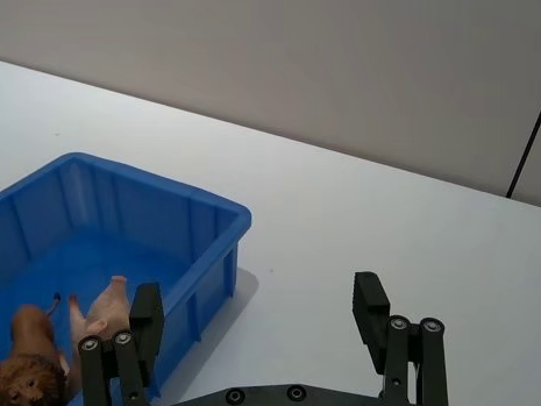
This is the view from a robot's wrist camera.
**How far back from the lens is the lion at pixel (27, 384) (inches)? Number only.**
8.7

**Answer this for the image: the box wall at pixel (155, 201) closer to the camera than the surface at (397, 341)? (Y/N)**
N

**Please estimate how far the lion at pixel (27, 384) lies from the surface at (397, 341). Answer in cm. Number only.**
17.8

